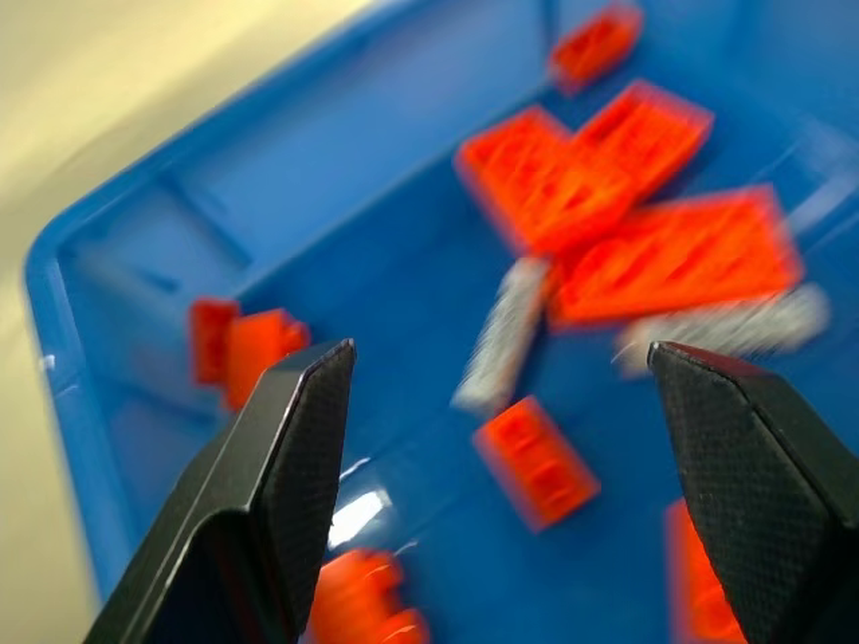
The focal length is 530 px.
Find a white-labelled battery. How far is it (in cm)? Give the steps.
Location: (485, 392)
Endpoints: (476, 412), (540, 260)
Size in pixels = sqrt((540 - 476)^2 + (412 - 260)^2) = 165 px
Physical size: about 5.2 cm
Distance = focal length * physical size / size in pixels = 530 * 5.2 / 165 = 16.7 cm
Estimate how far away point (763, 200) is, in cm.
15.8
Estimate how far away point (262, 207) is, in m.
0.185
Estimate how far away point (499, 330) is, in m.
0.159
